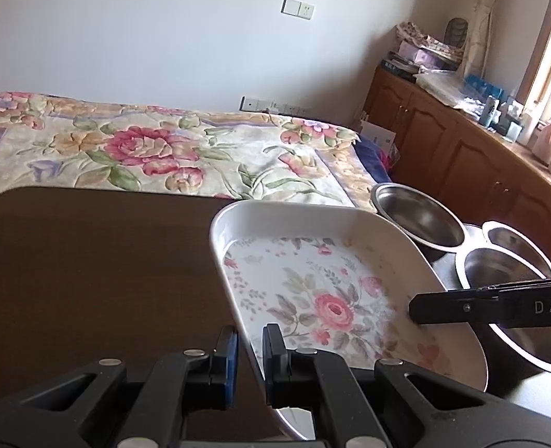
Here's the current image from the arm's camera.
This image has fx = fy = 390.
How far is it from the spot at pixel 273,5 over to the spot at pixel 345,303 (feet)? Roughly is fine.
~6ft
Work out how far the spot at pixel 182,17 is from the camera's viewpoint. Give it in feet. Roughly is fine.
~6ft
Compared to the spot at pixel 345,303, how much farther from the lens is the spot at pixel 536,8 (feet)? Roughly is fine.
~4ft
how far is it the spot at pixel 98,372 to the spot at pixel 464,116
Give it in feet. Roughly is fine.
~6ft
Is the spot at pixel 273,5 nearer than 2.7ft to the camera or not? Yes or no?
no
